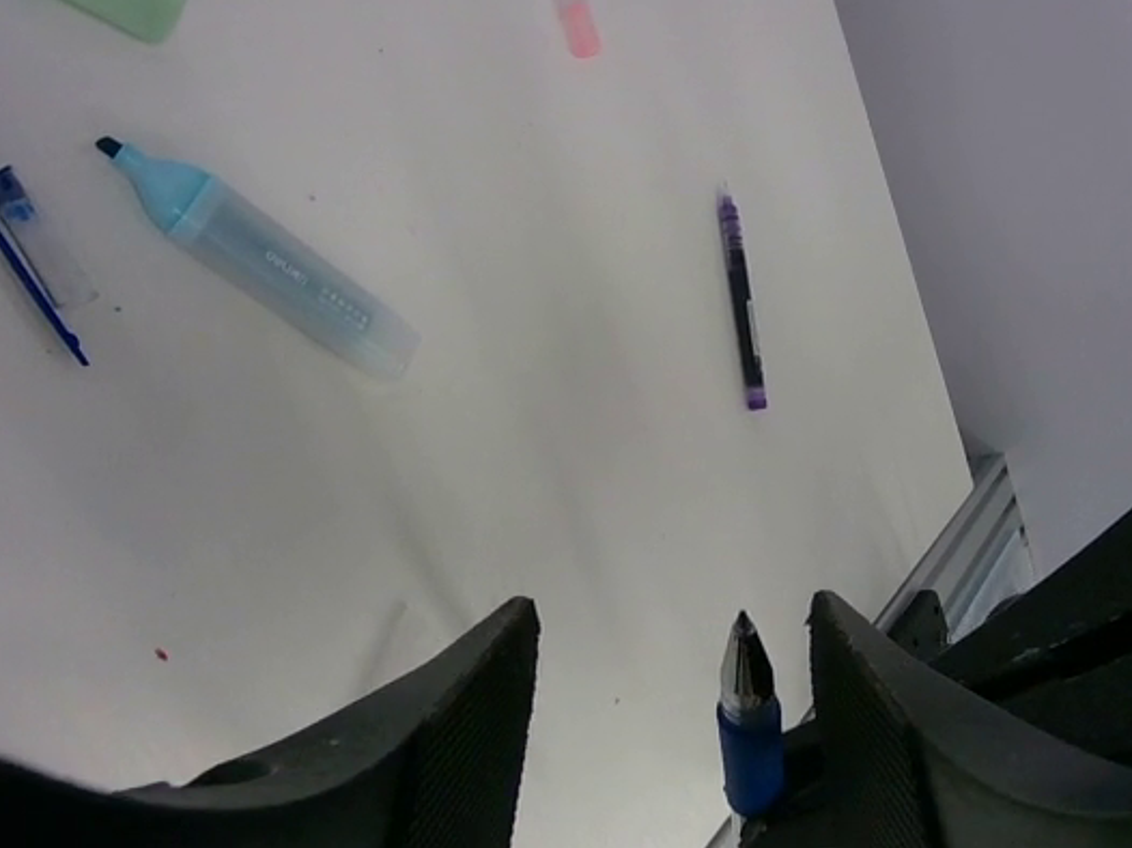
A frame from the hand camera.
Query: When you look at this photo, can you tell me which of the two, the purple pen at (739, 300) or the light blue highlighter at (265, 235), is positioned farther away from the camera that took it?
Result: the purple pen
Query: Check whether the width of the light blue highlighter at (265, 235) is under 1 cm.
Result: no
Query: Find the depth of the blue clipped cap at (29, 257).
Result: 21.7 cm
